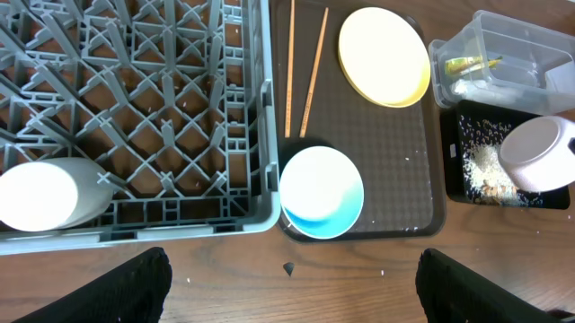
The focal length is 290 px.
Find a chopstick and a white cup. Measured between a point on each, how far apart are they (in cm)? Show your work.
Chopstick: pixel (322, 31), depth ≈ 48.3 cm
White cup: pixel (55, 197), depth ≈ 23.9 cm
Offset across the image ≈ 34.9 cm
Depth offset = 48.3 - 23.9 = 24.4 cm
Total distance = √(offset across the image² + depth offset²) = √(34.9² + 24.4²) = 42.6 cm
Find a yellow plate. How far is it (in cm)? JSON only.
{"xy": [384, 61], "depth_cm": 51.2}
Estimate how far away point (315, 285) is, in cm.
40.3
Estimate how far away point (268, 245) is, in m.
0.391
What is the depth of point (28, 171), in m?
0.233
